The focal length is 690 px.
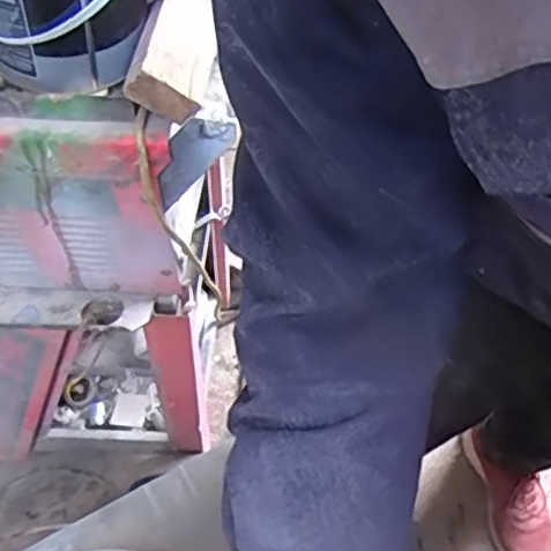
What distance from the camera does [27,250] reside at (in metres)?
0.811

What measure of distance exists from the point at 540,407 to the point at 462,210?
60.2 centimetres

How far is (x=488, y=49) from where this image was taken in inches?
8.48

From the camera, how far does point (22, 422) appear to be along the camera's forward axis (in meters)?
1.118

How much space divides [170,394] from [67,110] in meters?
0.507

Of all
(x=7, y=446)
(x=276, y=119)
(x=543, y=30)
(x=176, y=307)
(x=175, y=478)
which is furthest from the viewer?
(x=7, y=446)

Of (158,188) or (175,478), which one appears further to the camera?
(175,478)

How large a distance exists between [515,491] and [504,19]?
117.8 cm

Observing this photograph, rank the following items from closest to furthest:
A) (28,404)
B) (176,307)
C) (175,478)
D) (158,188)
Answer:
1. (158,188)
2. (176,307)
3. (175,478)
4. (28,404)

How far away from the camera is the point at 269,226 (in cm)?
36.9

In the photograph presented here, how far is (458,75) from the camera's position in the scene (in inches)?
8.57

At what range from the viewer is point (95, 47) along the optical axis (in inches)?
24.23

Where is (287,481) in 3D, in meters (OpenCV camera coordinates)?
(0.006, 0.110, 0.384)

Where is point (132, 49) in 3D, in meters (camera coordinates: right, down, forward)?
(-0.139, -0.220, 0.662)

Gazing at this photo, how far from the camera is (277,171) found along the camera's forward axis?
0.325 m

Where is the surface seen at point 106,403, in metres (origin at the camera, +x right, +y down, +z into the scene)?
(-0.306, 0.231, 1.293)

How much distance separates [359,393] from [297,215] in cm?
11.4

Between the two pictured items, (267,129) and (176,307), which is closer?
(267,129)

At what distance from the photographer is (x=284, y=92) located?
28.8cm

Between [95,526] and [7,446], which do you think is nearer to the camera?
[95,526]

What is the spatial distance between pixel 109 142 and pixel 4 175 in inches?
5.39

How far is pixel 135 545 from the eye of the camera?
0.907 meters

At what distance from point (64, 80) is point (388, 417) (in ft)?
1.443
